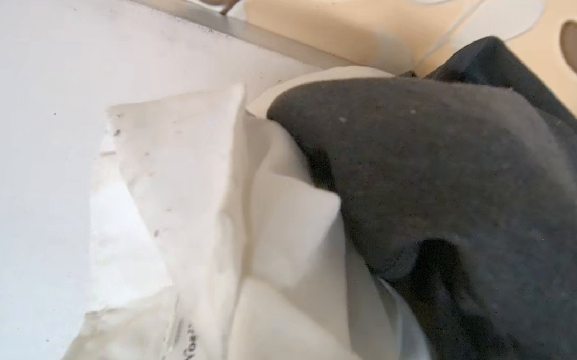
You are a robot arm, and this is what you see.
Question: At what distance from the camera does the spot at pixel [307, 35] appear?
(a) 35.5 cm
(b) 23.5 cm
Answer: (a) 35.5 cm

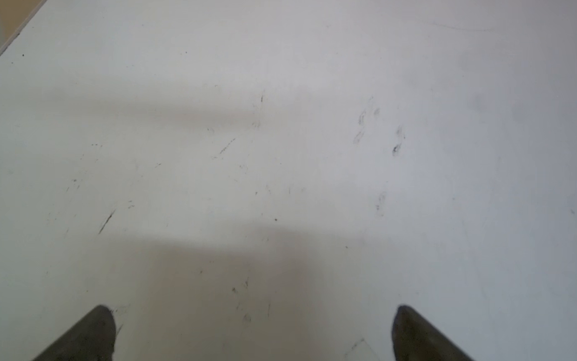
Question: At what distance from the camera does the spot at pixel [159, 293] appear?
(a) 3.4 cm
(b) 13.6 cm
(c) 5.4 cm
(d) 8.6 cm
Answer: (b) 13.6 cm

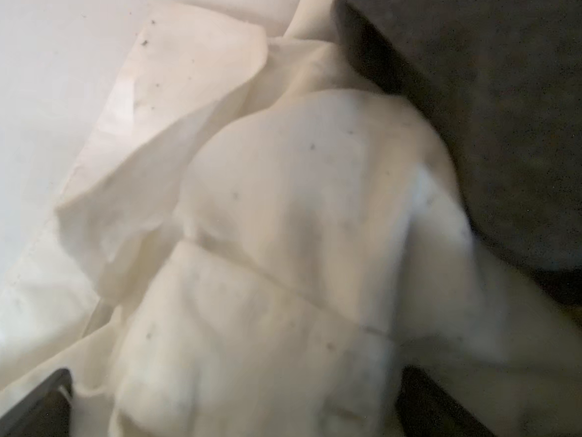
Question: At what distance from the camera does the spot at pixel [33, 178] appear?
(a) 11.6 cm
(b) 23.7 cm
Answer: (a) 11.6 cm

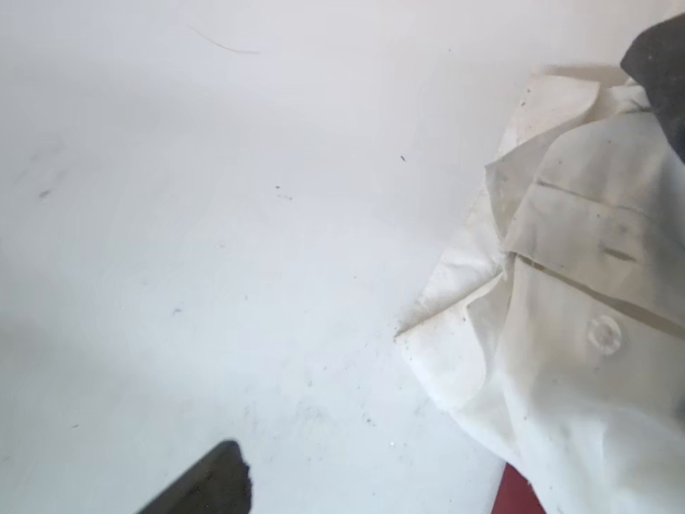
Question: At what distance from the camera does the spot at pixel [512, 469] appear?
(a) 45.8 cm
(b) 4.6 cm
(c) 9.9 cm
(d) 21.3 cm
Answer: (d) 21.3 cm

